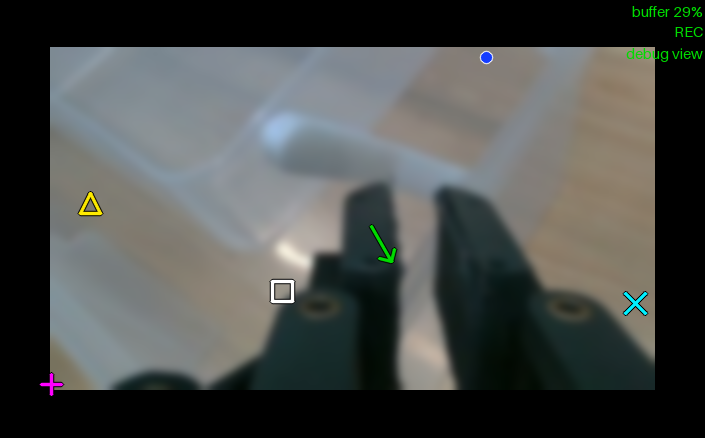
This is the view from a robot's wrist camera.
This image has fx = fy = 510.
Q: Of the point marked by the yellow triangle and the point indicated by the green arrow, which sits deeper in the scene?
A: the point marked by the yellow triangle
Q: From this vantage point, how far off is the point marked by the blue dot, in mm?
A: around 279 mm
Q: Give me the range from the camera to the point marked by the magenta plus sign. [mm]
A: around 238 mm
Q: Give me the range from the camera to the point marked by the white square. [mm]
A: around 233 mm
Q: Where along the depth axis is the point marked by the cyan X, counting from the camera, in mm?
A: around 192 mm
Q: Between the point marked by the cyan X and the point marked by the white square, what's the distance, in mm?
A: around 147 mm
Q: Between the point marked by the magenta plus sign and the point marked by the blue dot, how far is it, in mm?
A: around 275 mm
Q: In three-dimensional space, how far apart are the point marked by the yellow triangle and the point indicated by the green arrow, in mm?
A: around 269 mm
